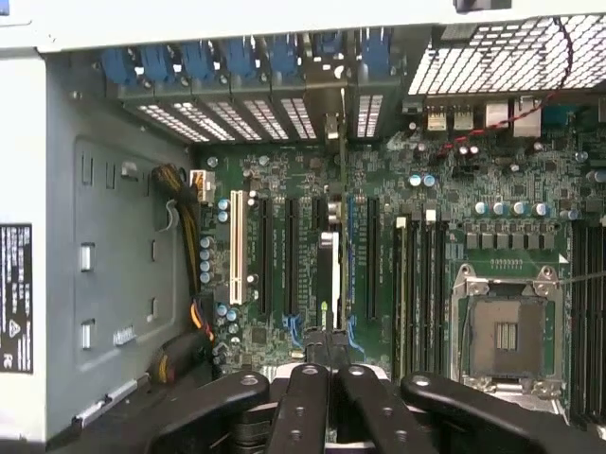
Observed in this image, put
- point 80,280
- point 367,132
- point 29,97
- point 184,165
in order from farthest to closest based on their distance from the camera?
point 184,165 → point 367,132 → point 80,280 → point 29,97

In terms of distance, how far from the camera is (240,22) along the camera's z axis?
139 millimetres

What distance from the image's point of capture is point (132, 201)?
21.9 cm

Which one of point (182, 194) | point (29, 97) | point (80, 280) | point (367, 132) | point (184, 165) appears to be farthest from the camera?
point (184, 165)

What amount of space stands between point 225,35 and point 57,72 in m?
0.081

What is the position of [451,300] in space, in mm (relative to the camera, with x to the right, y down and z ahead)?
(108, 50, 270)

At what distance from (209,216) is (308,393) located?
0.221m

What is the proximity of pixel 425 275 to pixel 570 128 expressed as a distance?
0.146m

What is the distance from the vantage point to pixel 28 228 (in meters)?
0.156

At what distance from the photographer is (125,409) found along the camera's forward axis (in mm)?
192

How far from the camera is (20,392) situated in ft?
0.515

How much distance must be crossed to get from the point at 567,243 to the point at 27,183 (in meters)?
0.323

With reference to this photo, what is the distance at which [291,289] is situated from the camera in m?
0.286

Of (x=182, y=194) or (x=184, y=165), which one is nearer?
(x=182, y=194)

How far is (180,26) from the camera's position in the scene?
0.142 metres

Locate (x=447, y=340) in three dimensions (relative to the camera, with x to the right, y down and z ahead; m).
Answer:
(0.106, 0.079, 0.270)

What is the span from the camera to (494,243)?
0.265 m

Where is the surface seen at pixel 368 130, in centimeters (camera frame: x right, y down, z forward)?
(4.5, -6.9, 25.2)

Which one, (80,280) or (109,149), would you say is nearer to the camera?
(80,280)

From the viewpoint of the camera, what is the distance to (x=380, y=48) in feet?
0.525

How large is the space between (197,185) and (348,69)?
0.133m

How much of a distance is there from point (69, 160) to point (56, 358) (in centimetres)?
8.9

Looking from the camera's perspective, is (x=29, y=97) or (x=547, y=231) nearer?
(x=29, y=97)
